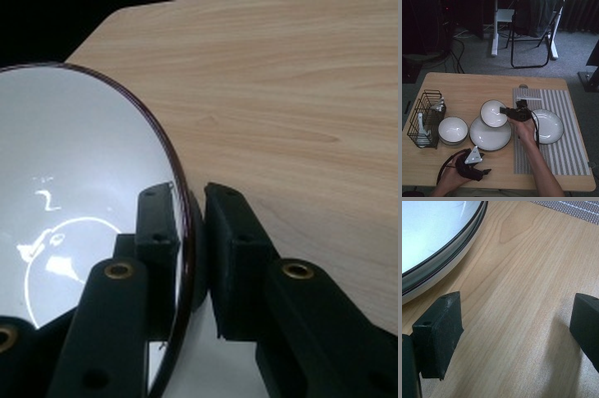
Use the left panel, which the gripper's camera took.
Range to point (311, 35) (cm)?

31.1 centimetres

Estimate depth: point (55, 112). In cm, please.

16.2 centimetres

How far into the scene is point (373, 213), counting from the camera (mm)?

200 millimetres

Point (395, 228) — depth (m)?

0.192 metres

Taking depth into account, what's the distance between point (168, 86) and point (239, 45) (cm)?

7.6 centimetres

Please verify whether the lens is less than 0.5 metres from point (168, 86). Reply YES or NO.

YES

